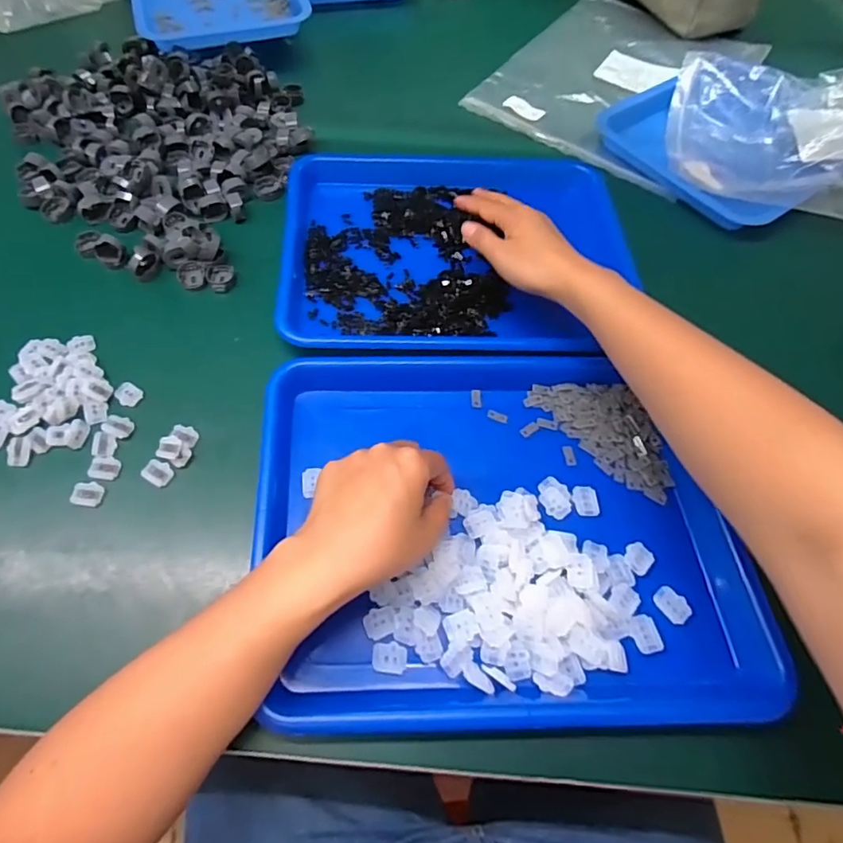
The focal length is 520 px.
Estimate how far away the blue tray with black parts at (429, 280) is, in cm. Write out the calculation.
Opposite edges: (281, 256), (635, 263)
Real size ≈ 35.0 cm
Size in the image = √((635 − 281)² + (263 − 256)²) = 354 px
Distance from the camera = focal length × real size / size in the image = 520 × 35.0 / 354 = 51.4 cm
